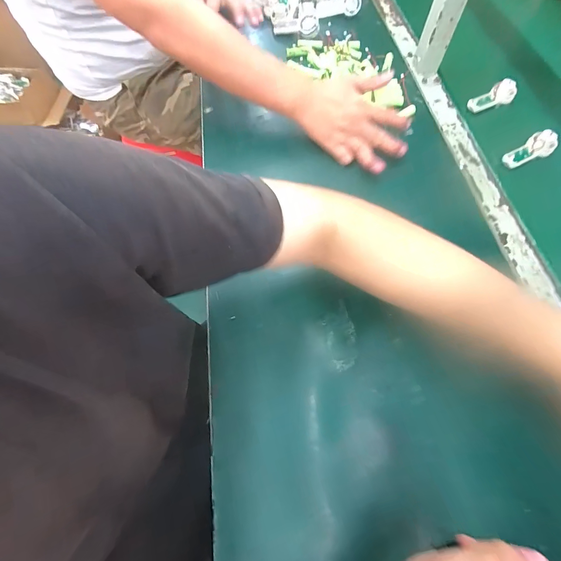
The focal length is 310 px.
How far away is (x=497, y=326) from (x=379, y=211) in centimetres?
14.5

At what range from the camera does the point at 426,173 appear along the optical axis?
0.52 metres

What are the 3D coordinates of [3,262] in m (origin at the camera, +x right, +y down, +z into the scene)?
(-0.124, -0.008, 0.139)

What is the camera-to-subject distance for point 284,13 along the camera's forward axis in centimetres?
64.6

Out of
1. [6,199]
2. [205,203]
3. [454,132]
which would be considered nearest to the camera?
[6,199]

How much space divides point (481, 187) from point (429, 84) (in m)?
0.25

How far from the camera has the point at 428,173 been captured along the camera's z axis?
51.4 centimetres

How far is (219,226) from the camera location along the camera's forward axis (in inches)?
8.45

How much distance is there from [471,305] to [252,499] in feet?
0.93

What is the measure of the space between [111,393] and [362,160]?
0.43m

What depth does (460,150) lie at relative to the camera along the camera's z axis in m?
0.51

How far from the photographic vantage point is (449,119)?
21.22 inches

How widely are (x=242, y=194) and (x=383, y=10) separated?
2.515 feet

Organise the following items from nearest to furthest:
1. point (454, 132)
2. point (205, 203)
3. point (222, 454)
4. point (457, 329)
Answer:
point (205, 203) < point (457, 329) < point (222, 454) < point (454, 132)

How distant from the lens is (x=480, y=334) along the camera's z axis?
282mm

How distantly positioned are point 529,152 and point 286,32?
1.692 feet

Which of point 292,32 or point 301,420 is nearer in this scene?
point 301,420

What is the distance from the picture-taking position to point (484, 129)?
762 millimetres

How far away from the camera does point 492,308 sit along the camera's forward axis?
27.5cm

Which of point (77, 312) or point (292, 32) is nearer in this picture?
point (77, 312)

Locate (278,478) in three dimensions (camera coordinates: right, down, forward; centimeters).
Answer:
(-0.2, 20.3, 32.0)

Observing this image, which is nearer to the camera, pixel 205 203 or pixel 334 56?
pixel 205 203

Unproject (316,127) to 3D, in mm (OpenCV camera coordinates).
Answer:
(55, -233, 472)
